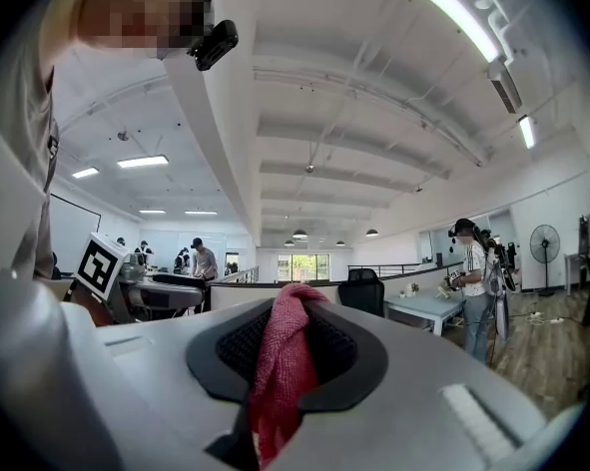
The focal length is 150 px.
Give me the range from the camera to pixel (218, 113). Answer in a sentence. The camera is separated from pixel (218, 113) by 855 mm.
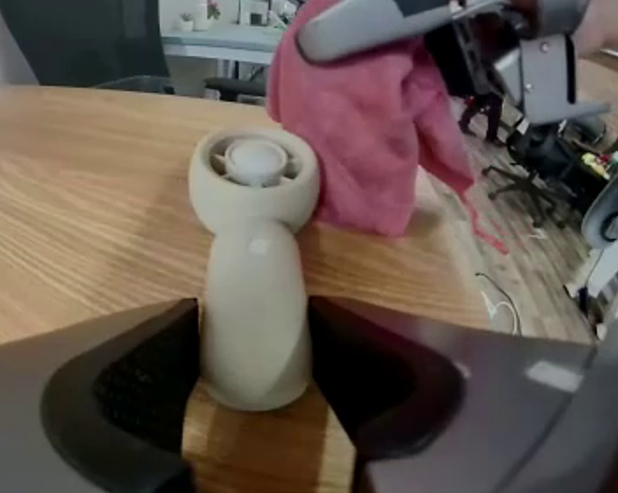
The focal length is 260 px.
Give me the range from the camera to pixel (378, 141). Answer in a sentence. The camera is separated from pixel (378, 141) by 140 mm.
